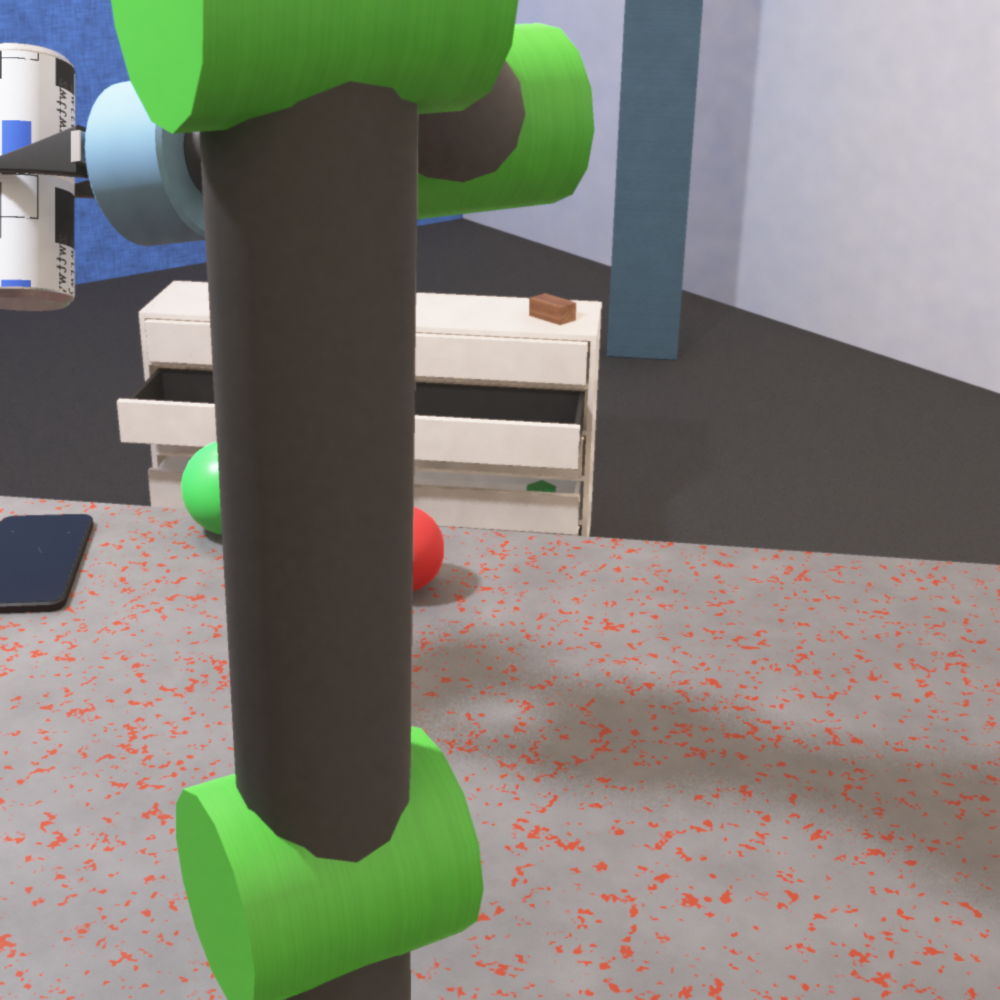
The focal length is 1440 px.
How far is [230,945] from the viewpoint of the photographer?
519 mm

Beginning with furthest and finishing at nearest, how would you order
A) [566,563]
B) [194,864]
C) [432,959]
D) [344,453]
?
[566,563] → [432,959] → [194,864] → [344,453]

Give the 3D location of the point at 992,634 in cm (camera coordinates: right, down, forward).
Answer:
(34.5, 9.4, 100.8)

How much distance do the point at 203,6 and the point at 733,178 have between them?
3.763 meters

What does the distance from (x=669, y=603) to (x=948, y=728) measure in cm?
22.2

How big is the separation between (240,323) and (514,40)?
0.287 metres

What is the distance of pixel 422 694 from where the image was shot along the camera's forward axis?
92.4 centimetres

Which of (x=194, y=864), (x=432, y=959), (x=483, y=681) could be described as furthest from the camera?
(x=483, y=681)

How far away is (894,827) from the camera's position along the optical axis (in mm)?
808

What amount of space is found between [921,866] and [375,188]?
0.535 meters

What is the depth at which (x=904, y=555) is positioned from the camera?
2.673 m

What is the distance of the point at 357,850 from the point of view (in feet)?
1.675

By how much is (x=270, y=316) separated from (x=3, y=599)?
2.186 feet

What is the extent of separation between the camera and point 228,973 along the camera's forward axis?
0.530 metres

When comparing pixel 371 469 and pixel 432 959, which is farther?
pixel 432 959

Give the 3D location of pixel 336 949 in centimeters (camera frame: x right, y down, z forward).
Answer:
(-5.8, 16.0, 51.3)

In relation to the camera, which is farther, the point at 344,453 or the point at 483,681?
the point at 483,681

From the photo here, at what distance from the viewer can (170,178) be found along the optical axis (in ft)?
2.295

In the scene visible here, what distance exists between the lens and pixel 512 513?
2.503m

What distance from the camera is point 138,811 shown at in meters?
0.809

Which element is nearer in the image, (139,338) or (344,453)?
(344,453)

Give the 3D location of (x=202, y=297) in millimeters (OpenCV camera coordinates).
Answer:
(-533, -363, 2577)

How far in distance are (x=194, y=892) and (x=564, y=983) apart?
0.220m
